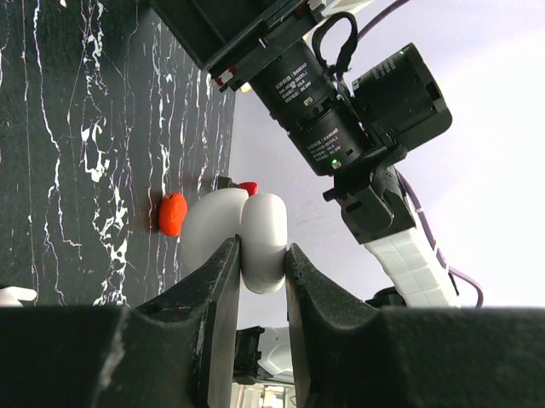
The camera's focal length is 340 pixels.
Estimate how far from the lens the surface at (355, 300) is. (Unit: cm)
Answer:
8.2
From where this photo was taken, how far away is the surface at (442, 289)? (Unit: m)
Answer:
0.376
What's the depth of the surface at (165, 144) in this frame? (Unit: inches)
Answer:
14.0
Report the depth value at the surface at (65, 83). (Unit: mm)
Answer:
189
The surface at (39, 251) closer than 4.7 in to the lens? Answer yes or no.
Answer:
No.
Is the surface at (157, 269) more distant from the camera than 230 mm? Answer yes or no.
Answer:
Yes.
